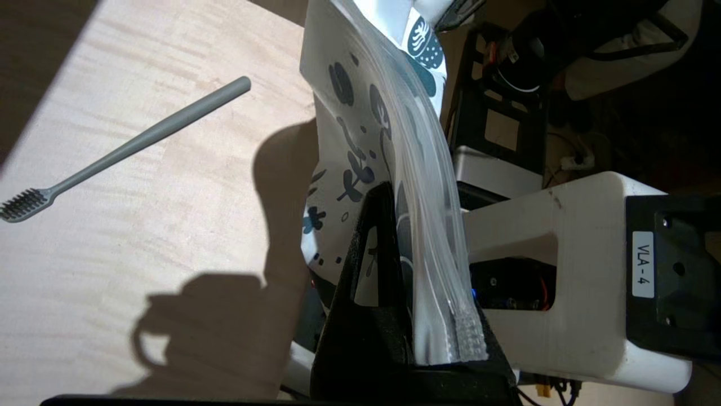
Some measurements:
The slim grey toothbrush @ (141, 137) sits 25 cm from the camera.
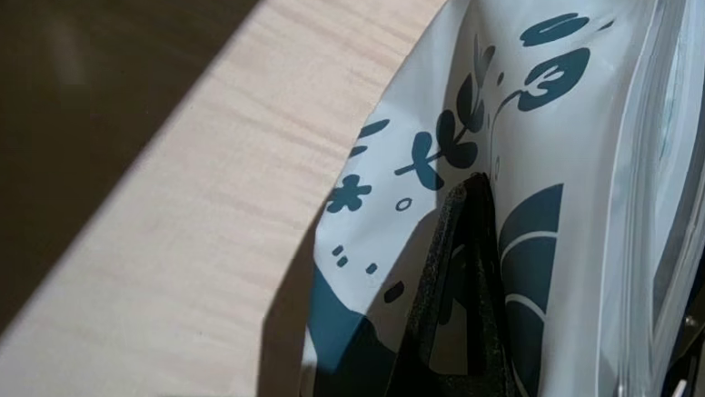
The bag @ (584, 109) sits 9 cm from the camera.
